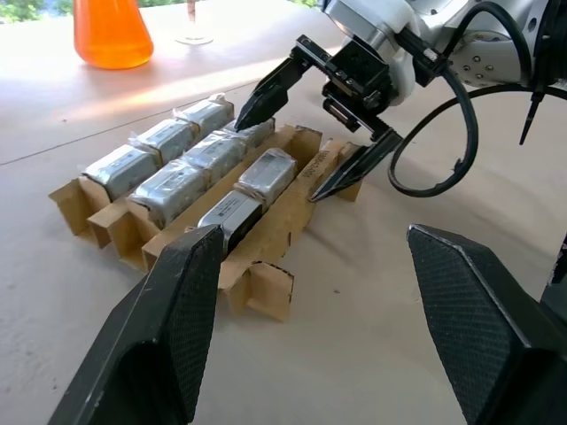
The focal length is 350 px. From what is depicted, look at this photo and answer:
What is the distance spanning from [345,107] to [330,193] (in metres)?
0.07

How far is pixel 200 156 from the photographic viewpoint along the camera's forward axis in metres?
0.24

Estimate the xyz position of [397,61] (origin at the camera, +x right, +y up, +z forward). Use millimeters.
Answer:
(75, 102, 232)

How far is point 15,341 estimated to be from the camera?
0.572 ft

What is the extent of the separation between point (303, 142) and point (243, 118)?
0.06 m

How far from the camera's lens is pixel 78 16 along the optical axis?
413mm

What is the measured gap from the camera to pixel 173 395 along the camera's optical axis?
0.213 feet

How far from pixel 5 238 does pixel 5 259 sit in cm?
1.9

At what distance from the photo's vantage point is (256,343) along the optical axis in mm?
189

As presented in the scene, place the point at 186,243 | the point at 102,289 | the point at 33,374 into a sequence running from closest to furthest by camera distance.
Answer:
the point at 186,243 → the point at 33,374 → the point at 102,289

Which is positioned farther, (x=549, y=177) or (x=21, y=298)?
(x=549, y=177)

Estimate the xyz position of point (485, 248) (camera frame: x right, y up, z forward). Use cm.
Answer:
(4.4, -0.8, 7.7)

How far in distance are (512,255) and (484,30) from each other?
16.6 centimetres

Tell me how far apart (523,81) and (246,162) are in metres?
0.20

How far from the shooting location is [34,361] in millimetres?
169

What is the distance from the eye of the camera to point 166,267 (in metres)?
0.07

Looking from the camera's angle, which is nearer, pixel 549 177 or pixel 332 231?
pixel 332 231

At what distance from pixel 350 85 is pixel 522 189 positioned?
22.2cm

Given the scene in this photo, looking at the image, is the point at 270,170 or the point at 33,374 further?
the point at 270,170

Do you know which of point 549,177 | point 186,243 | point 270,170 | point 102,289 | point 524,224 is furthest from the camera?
point 549,177

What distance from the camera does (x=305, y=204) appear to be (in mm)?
249

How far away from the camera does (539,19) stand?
21.3 cm

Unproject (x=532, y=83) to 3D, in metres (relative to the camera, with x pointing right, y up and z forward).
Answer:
(0.168, 0.088, 0.235)
